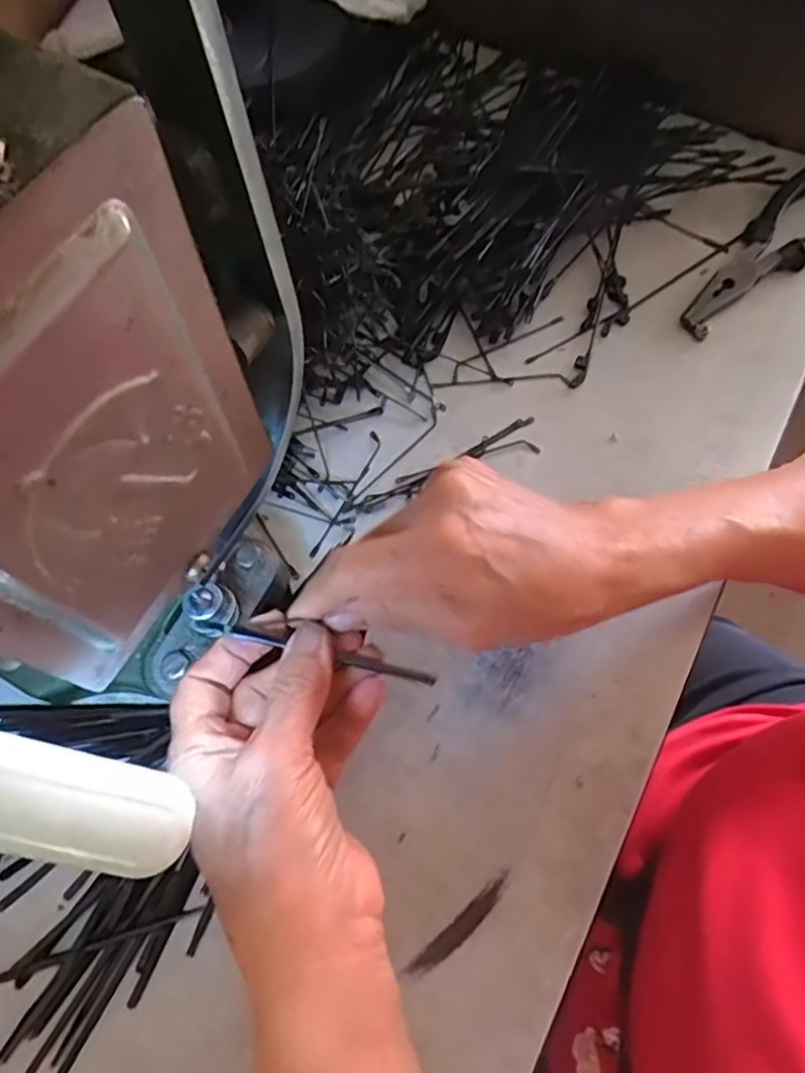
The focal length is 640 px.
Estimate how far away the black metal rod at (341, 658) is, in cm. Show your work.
Edges: (233, 627), (437, 681)
Real span ≈ 8.7 cm
Span in pixels = √((437 − 233)² + (681 − 627)²) = 211 px
Distance = focal length × real span / span in pixels = 640 × 8.7 / 211 = 26.4 cm
